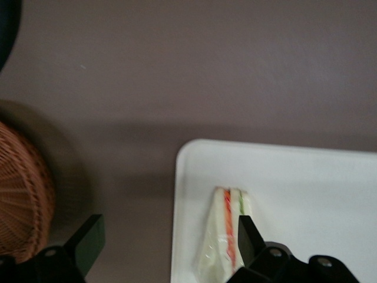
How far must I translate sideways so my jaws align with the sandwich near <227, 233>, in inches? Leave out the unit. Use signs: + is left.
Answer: -2.5
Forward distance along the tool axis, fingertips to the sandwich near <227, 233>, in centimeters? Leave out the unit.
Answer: 13.1
